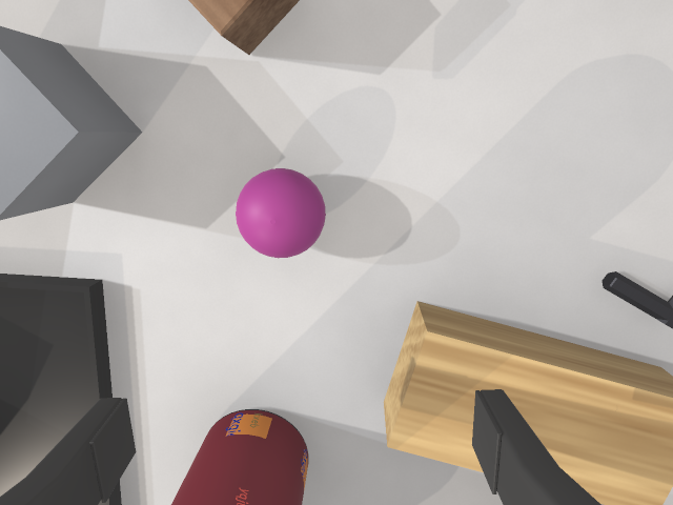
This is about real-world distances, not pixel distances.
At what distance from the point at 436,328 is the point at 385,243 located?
0.145 ft

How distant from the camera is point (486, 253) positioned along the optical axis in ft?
0.669

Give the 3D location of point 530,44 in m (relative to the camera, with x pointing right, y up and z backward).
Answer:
(0.076, 0.082, -0.182)

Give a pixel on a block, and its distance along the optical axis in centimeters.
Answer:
[552, 389], 18.2 centimeters

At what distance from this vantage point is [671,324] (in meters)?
0.200

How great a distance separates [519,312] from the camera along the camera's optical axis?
210 mm

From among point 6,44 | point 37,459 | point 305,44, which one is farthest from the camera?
point 37,459

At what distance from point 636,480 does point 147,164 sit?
0.244 metres

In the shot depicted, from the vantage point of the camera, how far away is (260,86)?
19.1 cm

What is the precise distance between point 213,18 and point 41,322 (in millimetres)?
164

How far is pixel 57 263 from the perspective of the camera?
0.707 feet

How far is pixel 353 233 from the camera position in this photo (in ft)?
0.672

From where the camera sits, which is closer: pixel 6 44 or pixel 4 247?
pixel 6 44

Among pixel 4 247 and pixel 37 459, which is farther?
pixel 37 459

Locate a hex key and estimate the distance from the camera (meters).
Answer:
[639,297], 0.198 meters

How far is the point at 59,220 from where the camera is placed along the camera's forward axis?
8.27 inches

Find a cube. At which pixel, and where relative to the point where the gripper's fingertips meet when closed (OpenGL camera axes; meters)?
(52, 125), offset (-0.085, 0.089, -0.024)

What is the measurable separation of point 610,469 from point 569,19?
0.593 ft

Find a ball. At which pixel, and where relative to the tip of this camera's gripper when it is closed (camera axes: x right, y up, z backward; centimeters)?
(280, 213), offset (-1.1, 6.2, -3.9)

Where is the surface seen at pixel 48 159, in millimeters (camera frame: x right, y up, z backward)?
(-97, 31, -156)

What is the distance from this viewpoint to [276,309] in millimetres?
216
